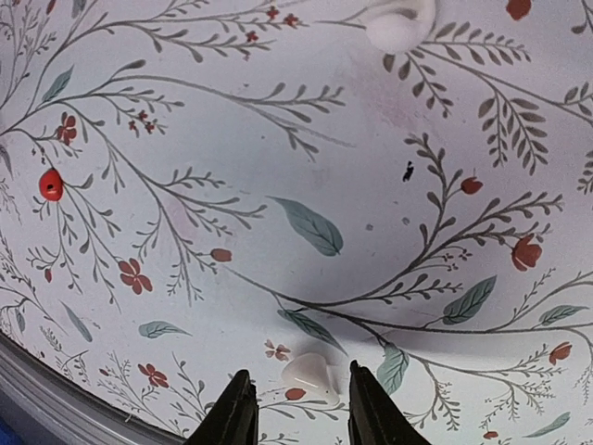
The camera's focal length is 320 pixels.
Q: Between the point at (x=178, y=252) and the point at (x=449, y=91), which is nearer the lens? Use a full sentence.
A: In the depth comparison of the point at (x=449, y=91) and the point at (x=178, y=252), the closer one is the point at (x=449, y=91).
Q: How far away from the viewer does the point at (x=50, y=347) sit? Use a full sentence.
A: The distance between the lens and the point at (x=50, y=347) is 17.3 centimetres.
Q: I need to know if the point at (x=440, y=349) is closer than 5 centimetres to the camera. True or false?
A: False
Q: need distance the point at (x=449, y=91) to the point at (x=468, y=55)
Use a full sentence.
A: As the crow flies, the point at (x=449, y=91) to the point at (x=468, y=55) is 1.3 centimetres.
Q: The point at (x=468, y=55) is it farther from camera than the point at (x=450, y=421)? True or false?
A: False
